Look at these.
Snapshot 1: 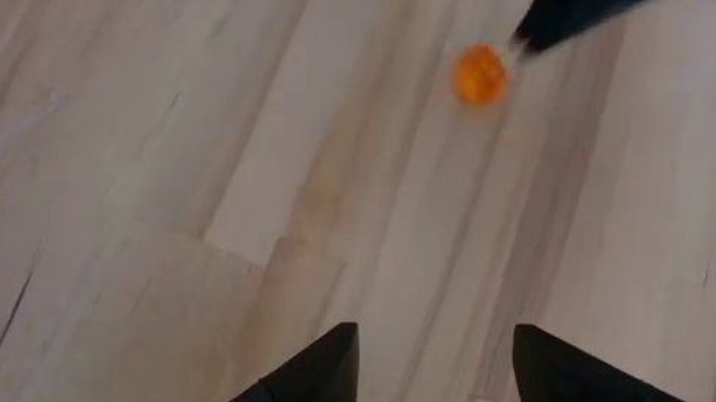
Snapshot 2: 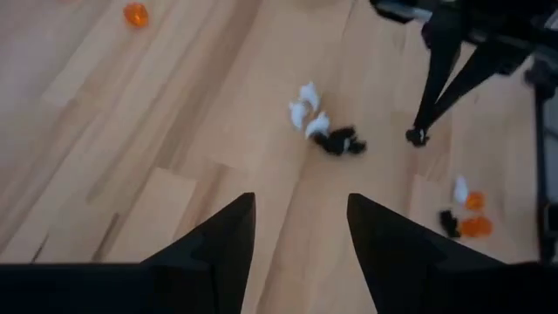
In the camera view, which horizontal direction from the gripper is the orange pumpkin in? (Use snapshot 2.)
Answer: Left.
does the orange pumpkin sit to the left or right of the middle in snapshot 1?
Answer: Right.
